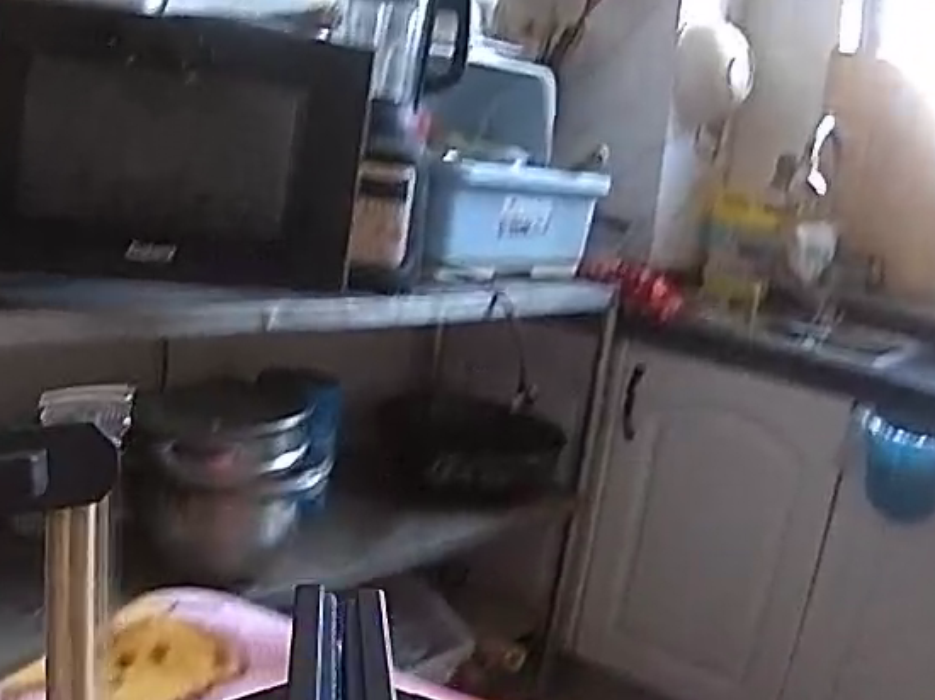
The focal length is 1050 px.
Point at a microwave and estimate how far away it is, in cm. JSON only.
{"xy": [9, 131], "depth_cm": 88.5}
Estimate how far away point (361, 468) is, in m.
1.651
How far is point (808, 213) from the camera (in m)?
1.764
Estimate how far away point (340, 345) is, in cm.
181.7
